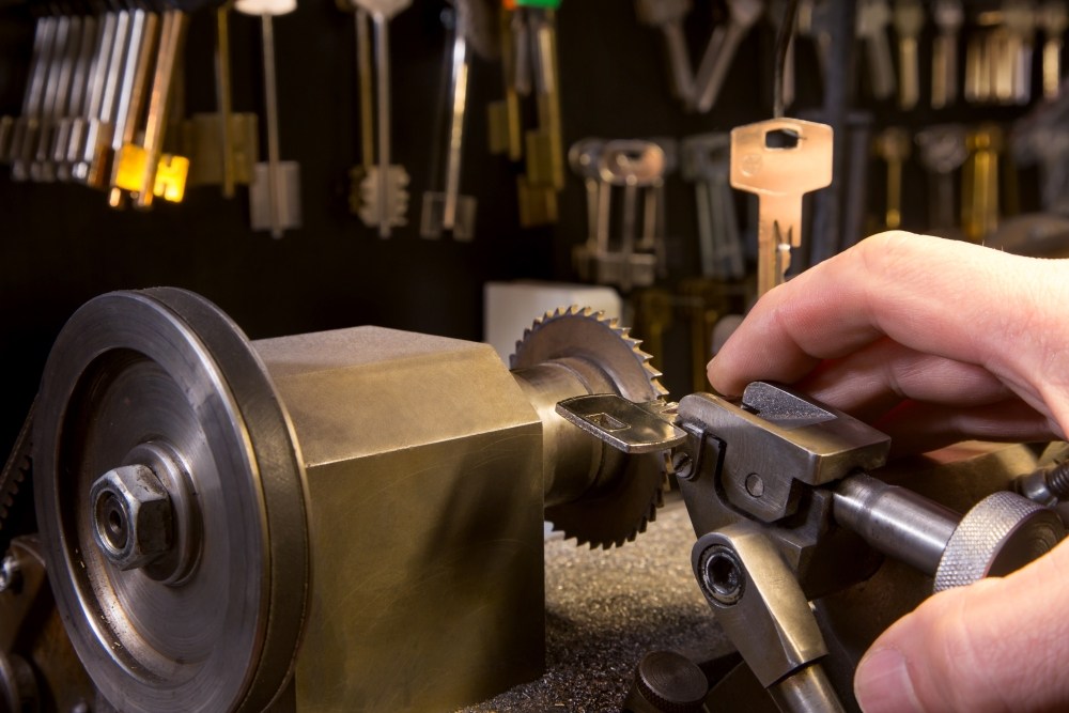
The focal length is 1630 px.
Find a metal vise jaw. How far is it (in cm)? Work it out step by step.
Pixel: (777, 476)
Endpoints: (685, 397), (878, 563)
Apparent span = sqrt((878 - 685)^2 + (563 - 397)^2) = 255 px
Physical span: about 5.5 cm
Distance from the camera = focal length * physical span / apparent span = 1630 * 5.5 / 255 = 35.2 cm
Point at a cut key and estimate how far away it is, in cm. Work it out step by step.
Pixel: (778, 183)
Endpoints: (768, 290), (785, 119)
Apparent span = sqrt((785 - 768)^2 + (290 - 119)^2) = 172 px
Physical span: about 4.5 cm
Distance from the camera = focal length * physical span / apparent span = 1630 * 4.5 / 172 = 42.6 cm
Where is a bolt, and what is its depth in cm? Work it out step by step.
Pixel: (132, 516)
Endpoints: (124, 465), (138, 567)
Apparent span = sqrt((138 - 124)^2 + (567 - 465)^2) = 103 px
Physical span: about 2.2 cm
Distance from the camera = focal length * physical span / apparent span = 1630 * 2.2 / 103 = 34.8 cm
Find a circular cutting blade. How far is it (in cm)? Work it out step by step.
Pixel: (618, 471)
Endpoints: (577, 307), (624, 540)
Apparent span = sqrt((624 - 577)^2 + (540 - 307)^2) = 238 px
Physical span: about 6.2 cm
Distance from the camera = focal length * physical span / apparent span = 1630 * 6.2 / 238 = 42.5 cm
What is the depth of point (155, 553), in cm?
35.1
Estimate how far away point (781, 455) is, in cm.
34.2
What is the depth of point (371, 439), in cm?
35.3
